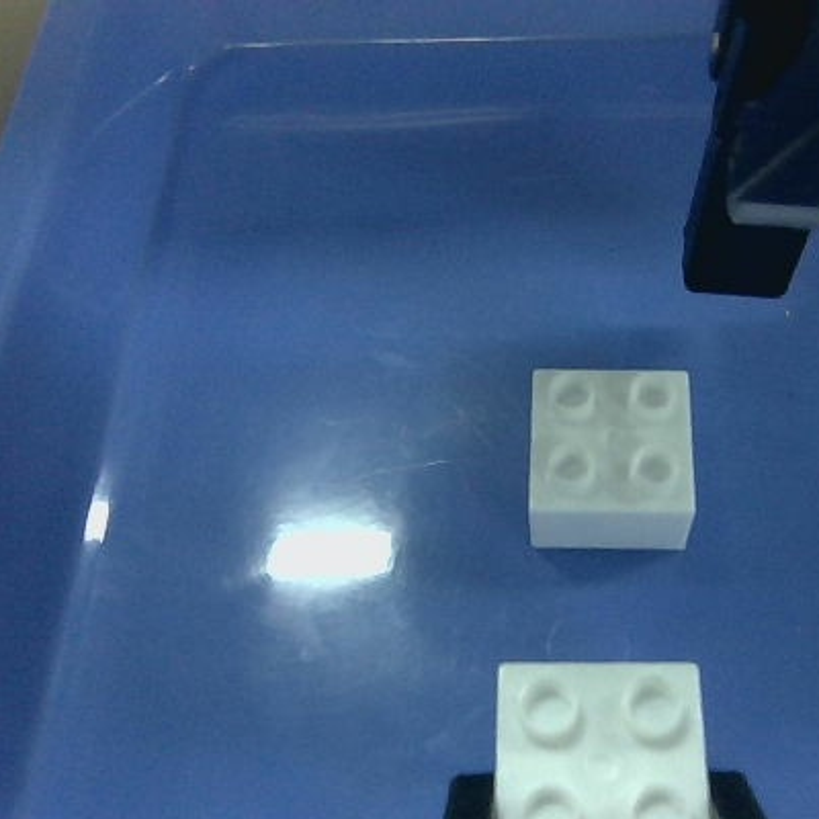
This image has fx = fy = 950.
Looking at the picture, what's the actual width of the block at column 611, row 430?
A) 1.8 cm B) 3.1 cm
B)
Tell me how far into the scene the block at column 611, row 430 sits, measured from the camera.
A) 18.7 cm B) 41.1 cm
A)
